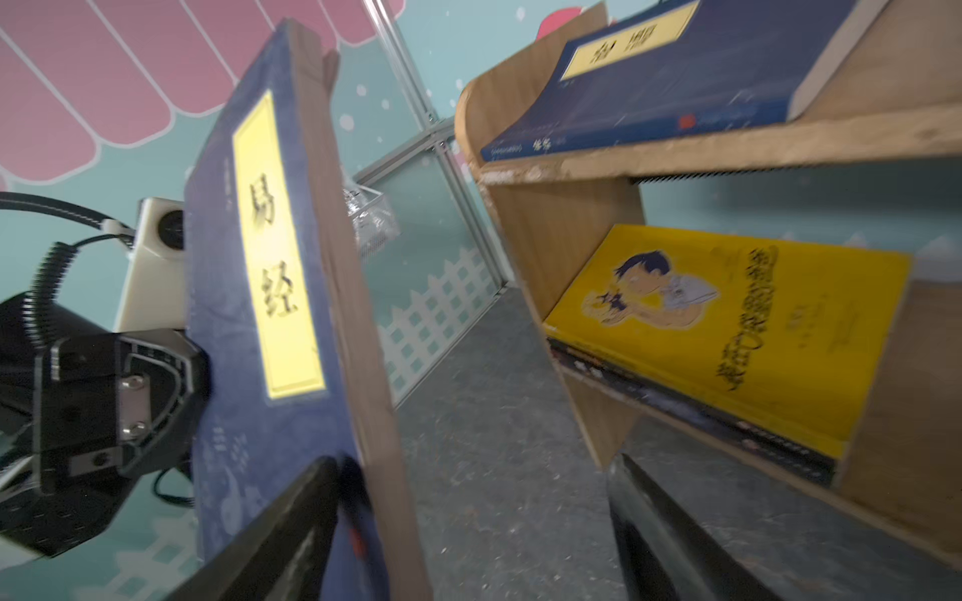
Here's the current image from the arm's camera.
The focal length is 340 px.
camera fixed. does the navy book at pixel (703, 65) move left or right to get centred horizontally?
left
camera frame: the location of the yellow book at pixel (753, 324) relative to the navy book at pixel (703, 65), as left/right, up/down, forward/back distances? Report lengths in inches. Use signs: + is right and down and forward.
[3.5, 4.9, 3.1]
